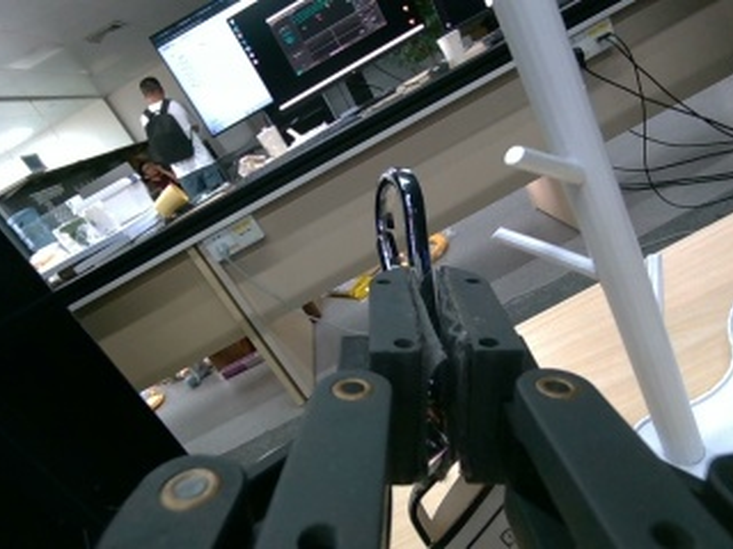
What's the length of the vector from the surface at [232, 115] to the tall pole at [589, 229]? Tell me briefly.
Straight line: 16.8 feet.

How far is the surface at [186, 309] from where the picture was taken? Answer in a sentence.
It's 5.9 feet away.

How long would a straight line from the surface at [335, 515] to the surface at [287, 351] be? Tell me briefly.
Close to 6.3 feet.

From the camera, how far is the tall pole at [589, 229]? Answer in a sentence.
Its depth is about 0.7 feet.

